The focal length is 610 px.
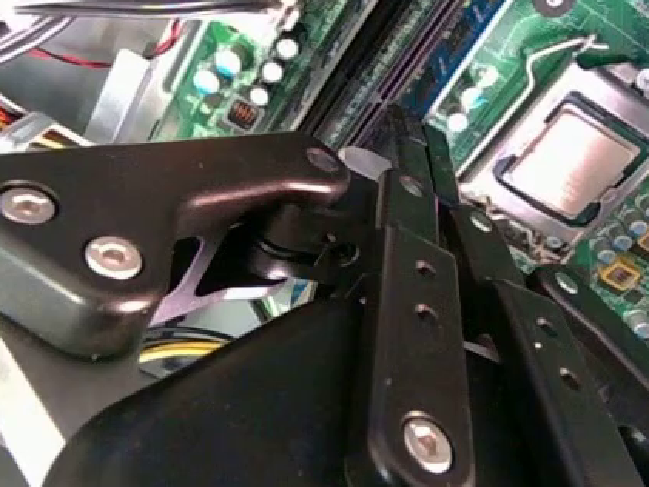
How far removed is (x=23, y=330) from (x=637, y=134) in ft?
0.57

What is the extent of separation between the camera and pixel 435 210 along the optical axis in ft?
0.40

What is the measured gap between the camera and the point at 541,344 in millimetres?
91

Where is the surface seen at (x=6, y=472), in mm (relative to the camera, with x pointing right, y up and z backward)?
(-114, -82, -233)

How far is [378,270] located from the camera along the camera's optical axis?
9.1cm

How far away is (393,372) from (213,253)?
45 mm

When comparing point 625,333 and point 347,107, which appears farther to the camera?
point 347,107

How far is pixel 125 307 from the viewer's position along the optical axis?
0.07m

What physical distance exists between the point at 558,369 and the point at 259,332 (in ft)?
0.14

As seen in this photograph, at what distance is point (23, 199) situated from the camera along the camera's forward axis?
0.08m

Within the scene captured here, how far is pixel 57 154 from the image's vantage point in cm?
8.7

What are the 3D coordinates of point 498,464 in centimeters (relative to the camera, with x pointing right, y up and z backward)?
(2.2, -2.7, -7.7)

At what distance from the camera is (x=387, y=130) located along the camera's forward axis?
15.7 centimetres

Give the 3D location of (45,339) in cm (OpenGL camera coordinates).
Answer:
(-3.3, -1.1, -7.6)

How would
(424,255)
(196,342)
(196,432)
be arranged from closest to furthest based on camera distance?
(196,432) → (424,255) → (196,342)

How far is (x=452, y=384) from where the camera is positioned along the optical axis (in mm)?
77

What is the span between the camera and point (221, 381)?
0.07 meters

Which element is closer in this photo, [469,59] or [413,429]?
[413,429]

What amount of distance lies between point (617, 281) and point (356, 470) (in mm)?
178

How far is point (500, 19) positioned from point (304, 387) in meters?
0.13

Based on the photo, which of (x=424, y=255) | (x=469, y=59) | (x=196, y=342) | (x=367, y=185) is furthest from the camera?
(x=196, y=342)

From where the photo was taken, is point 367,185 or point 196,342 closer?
point 367,185

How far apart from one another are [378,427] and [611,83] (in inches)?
5.79
